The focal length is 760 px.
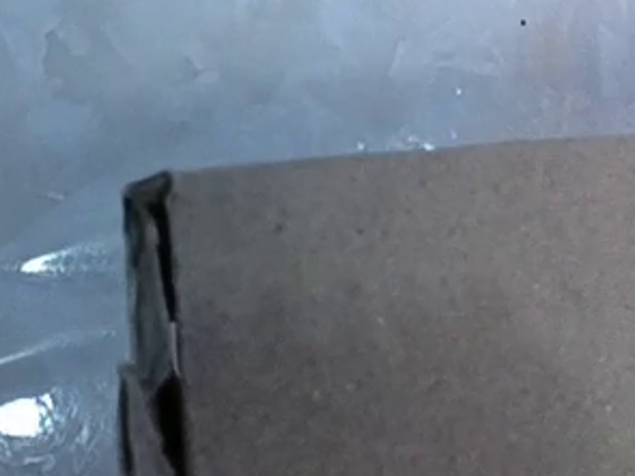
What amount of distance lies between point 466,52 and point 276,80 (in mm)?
53

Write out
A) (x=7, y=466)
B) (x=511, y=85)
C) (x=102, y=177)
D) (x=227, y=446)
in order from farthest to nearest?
(x=511, y=85)
(x=102, y=177)
(x=7, y=466)
(x=227, y=446)

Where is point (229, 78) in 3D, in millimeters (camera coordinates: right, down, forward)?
(-21, -39, 181)

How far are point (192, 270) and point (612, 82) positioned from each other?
0.18 m

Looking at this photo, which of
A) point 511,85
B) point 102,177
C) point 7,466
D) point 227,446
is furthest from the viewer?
point 511,85

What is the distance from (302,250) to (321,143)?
0.417ft

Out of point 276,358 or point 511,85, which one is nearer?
point 276,358

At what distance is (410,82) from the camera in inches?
7.51

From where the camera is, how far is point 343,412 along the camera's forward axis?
0.166 ft

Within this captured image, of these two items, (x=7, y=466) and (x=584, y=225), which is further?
(x=7, y=466)

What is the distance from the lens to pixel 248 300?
53mm

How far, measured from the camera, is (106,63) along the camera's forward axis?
17.7cm

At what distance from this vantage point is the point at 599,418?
0.174ft

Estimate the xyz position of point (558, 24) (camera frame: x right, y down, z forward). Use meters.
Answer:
(0.071, -0.060, 0.208)

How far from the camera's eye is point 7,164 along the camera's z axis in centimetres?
16.4

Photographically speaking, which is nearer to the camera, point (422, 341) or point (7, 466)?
point (422, 341)

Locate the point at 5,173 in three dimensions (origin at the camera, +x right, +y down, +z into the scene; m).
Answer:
(-0.071, -0.014, 0.163)

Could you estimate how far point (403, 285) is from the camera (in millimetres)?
56

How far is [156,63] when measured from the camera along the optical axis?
0.18 m

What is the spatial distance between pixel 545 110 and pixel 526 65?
0.01 meters

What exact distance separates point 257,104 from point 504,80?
0.222ft

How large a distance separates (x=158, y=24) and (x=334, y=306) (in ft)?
0.48

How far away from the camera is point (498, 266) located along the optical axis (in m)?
0.06
